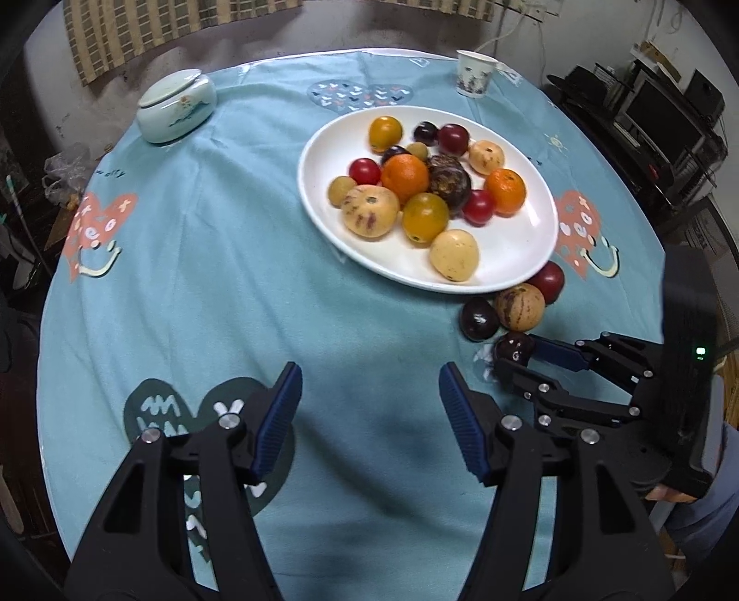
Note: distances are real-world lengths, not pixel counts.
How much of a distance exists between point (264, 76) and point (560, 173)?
0.528 meters

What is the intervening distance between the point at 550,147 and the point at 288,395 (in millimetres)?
473

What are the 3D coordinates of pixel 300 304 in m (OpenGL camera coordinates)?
(-0.052, -0.008, -0.211)

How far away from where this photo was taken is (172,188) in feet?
0.843

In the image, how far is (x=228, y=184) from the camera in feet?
0.852

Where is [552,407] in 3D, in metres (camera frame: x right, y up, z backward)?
(0.102, -0.063, -0.125)

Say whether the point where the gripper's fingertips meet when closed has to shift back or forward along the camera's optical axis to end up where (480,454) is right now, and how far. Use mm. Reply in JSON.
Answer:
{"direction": "back", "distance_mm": 61}

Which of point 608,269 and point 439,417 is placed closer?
point 439,417

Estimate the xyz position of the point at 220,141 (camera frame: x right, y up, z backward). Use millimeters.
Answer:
(-193, 197, -293)

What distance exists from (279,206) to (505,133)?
0.342 metres

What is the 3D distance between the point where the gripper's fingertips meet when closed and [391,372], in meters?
0.069

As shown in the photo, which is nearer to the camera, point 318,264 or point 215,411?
point 215,411

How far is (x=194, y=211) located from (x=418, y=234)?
8.76 inches

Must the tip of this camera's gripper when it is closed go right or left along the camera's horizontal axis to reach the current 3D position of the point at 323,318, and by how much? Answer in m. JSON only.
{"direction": "left", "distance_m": 0.034}

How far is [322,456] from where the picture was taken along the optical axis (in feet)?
0.537

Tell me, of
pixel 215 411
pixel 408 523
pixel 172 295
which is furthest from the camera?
pixel 172 295

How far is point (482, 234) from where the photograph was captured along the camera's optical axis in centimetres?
24.4

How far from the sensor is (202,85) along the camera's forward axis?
280 millimetres

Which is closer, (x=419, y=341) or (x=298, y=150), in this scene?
(x=419, y=341)

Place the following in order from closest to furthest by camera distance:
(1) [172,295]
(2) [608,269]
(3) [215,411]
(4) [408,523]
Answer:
1. (4) [408,523]
2. (3) [215,411]
3. (1) [172,295]
4. (2) [608,269]

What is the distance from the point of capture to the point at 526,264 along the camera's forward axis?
8.33 inches

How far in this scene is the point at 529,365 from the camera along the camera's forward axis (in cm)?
20.1

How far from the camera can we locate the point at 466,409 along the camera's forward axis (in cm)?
8.8

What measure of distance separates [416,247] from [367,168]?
83 millimetres

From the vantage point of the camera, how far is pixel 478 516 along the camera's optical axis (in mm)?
146

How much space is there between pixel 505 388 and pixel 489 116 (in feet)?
1.322

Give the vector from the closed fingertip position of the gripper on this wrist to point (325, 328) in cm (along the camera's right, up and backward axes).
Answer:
(-3.2, 0.9, -7.4)
